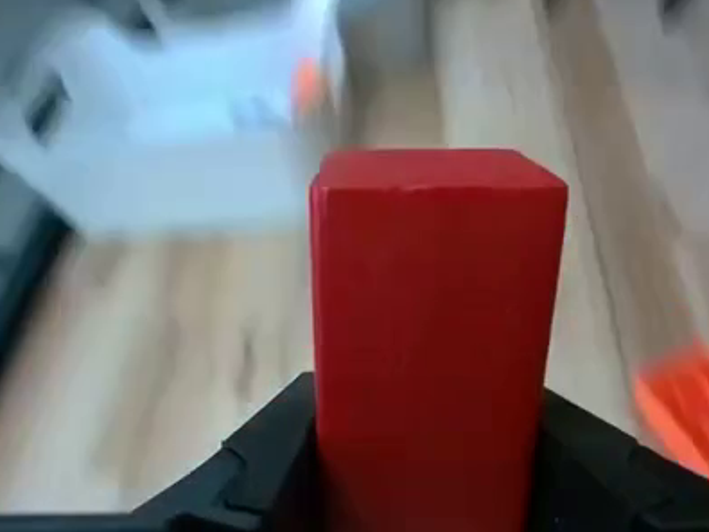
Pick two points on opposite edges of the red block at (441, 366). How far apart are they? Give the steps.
True span ≈ 3.0 cm
Opposite edges: (315, 366), (544, 366)
Span in pixels = 544 − 315 = 229 px
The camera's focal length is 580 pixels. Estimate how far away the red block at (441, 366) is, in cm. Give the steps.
Distance = focal length × true span / span in pixels = 580 × 3.0 / 229 = 7.6 cm
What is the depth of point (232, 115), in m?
0.429
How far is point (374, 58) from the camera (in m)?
0.403
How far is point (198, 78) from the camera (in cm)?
40.6
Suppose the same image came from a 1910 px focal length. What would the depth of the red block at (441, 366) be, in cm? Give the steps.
Distance = focal length × true span / span in pixels = 1910 × 3.0 / 229 = 25.0 cm
